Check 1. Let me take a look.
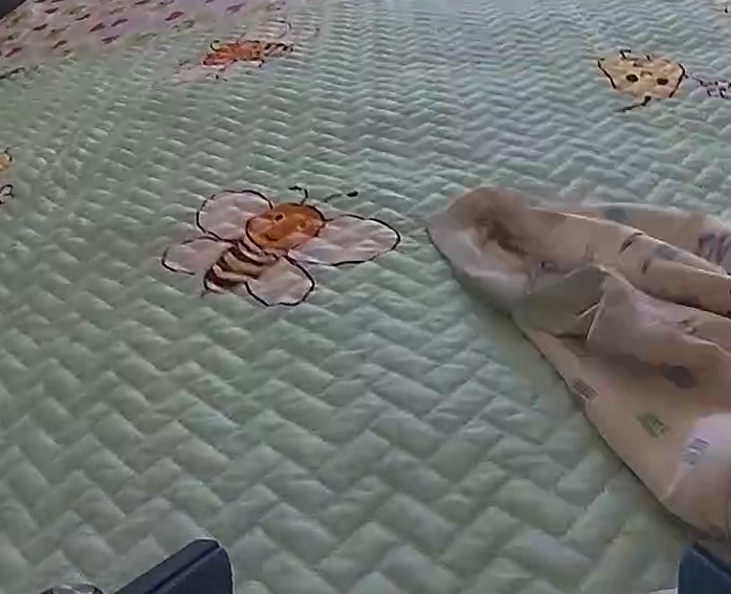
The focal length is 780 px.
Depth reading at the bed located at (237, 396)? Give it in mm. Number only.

345

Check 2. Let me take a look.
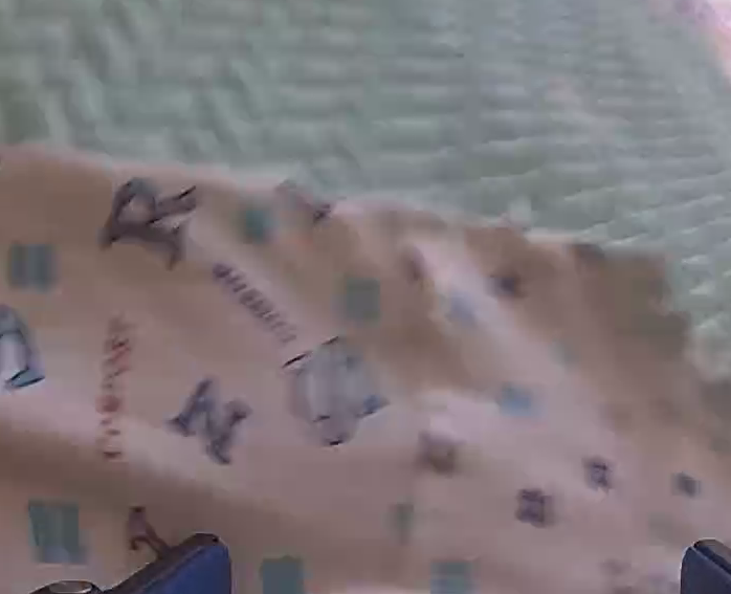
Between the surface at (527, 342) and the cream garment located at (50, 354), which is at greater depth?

surface at (527, 342)

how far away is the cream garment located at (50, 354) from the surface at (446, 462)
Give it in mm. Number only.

102

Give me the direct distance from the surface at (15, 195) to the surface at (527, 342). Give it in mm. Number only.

164

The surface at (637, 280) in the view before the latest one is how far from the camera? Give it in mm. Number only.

340

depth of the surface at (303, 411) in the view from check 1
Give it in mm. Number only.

328

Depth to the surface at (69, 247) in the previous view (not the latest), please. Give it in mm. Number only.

493

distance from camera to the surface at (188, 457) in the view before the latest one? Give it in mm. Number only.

318

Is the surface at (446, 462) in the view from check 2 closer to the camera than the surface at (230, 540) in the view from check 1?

Yes

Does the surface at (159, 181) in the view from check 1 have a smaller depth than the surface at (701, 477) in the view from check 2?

No

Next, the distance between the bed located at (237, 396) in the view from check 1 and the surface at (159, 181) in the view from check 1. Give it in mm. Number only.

257

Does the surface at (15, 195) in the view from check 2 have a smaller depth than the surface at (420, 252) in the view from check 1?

Yes

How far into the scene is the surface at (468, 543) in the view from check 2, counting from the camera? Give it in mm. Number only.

188

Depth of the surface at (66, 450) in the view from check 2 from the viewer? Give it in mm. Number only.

142

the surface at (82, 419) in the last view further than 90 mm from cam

Yes

